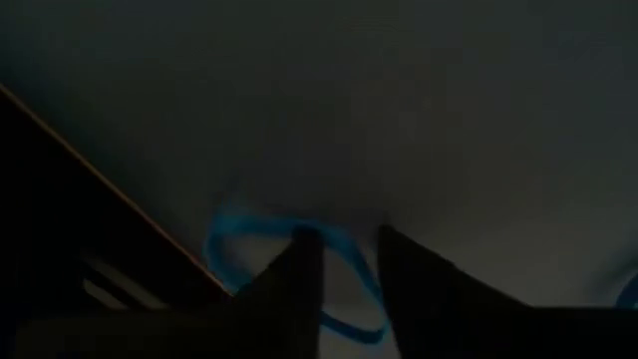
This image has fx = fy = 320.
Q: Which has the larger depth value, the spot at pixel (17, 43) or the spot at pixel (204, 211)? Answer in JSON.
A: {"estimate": "spot at pixel (204, 211)"}
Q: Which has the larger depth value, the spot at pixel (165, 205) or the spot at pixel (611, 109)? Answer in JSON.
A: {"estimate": "spot at pixel (165, 205)"}
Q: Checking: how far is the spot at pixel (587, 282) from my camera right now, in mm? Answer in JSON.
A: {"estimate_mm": 123}
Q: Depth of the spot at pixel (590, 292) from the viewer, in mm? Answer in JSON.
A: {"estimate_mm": 127}
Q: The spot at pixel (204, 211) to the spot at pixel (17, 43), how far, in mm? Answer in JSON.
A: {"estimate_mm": 65}
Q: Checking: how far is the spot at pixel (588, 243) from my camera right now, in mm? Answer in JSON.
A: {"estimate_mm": 111}
